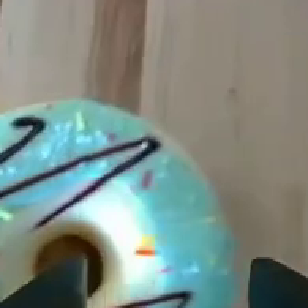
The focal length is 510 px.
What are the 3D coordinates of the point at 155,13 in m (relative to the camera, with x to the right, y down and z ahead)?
(0.000, -0.045, 0.170)

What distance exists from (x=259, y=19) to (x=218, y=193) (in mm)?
63

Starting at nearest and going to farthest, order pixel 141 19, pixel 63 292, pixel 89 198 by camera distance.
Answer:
pixel 63 292
pixel 89 198
pixel 141 19

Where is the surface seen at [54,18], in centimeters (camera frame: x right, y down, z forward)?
(-3.1, -4.1, 16.0)

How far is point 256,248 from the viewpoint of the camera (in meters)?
0.161

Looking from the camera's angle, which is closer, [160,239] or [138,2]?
[160,239]

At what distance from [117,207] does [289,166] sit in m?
0.080

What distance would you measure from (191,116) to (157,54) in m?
0.023

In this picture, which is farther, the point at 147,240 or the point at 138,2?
the point at 138,2

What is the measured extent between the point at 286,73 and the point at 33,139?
102 millimetres

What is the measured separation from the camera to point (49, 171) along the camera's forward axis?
0.109m

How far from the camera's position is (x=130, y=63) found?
0.535ft

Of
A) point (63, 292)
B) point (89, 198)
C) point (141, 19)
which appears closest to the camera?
point (63, 292)

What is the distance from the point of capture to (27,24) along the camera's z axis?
6.17 inches

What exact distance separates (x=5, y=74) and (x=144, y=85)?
0.042 metres

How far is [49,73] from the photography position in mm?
155

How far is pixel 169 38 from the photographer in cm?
16.9

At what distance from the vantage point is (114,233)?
4.36 inches

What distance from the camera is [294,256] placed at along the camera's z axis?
16.4 cm

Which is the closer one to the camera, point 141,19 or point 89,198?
point 89,198

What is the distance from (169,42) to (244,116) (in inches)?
1.34

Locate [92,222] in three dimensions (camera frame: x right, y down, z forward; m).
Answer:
(-0.014, 0.015, 0.111)

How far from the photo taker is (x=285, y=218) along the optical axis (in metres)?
0.166
